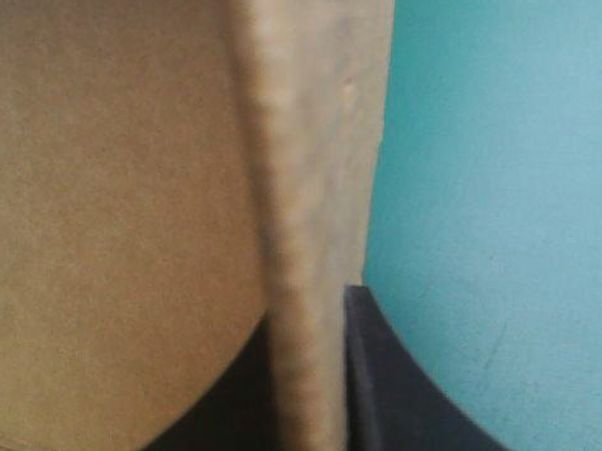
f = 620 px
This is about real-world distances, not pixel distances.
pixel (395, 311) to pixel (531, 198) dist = 104 millimetres
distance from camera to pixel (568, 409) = 332 millimetres
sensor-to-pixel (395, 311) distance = 365 millimetres
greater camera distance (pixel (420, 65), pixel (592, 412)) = pixel (420, 65)
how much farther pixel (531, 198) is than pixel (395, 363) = 274 millimetres
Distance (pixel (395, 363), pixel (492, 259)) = 286 millimetres
